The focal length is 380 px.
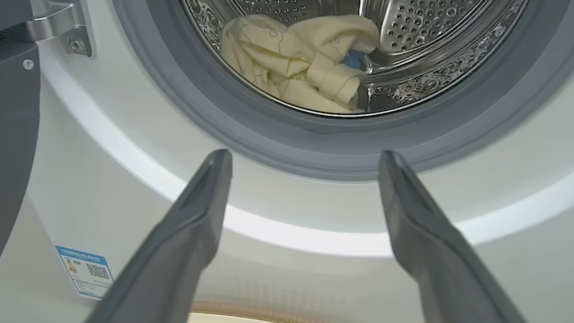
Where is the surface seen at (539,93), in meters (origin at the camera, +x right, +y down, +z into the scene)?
(0.173, -0.046, 0.249)

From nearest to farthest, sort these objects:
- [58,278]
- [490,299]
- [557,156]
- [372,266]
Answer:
[490,299] < [557,156] < [372,266] < [58,278]

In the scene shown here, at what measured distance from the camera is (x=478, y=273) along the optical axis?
68 mm

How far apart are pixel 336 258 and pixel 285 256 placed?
5.1 centimetres

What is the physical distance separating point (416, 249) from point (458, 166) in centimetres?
25.5

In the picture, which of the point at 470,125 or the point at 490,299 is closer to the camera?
the point at 490,299

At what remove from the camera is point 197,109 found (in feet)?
1.044

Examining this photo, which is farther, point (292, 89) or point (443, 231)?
point (292, 89)

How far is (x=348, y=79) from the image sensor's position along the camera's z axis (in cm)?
40.8

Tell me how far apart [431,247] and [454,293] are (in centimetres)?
1.0

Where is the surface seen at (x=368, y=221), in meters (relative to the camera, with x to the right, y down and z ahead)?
(0.077, 0.056, 0.368)

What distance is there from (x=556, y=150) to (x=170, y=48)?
30.3 cm

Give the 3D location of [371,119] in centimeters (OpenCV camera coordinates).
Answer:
(7.8, -3.9, 35.2)

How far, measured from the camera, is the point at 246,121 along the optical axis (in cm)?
33.3

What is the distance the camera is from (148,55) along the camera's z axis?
0.291m

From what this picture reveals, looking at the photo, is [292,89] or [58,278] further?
[58,278]

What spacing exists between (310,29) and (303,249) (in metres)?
0.250

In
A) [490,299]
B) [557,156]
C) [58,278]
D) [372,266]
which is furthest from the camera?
[58,278]

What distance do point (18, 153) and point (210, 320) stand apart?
263mm

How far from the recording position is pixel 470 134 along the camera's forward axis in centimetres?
28.3

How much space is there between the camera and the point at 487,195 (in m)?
0.318

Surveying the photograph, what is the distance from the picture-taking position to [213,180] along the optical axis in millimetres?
97

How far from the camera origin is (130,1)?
26.4 centimetres
